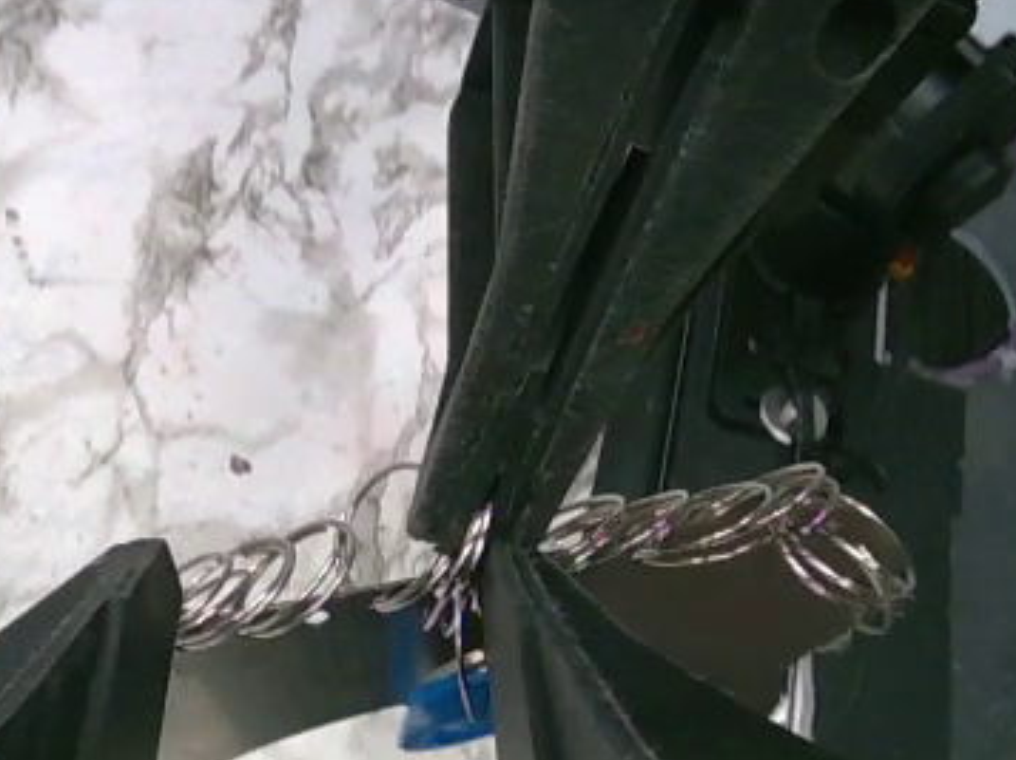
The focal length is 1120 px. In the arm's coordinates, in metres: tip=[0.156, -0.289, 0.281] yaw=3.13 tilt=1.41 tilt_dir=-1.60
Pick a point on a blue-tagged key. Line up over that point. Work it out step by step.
Blue-tagged key: pixel (436, 724)
Where the gripper would land: (321, 616)
Gap right in the picture ≈ 0.018 m
Gap up in the picture ≈ -0.012 m
Picture right, in the arm's axes = (cos(yaw), sin(yaw)) = (cos(3.13), sin(3.13)) = (-1.000, 0.012)
Picture up, in the arm's axes = (-sin(yaw), cos(yaw)) = (-0.012, -1.000)
Move = gap right * picture right + gap up * picture up = 0.018 * (-1.000, 0.012) + (-0.012) * (-0.012, -1.000) = (-0.018, 0.012) m
Goal = tip + move = (0.156, -0.289) + (-0.018, 0.012) = (0.138, -0.277) m
Length of the move = sqrt((-0.018)^2 + 0.012^2) = 0.022 m
Lined up already (within 0.02 m)? 0.022 >= 0.02, so no
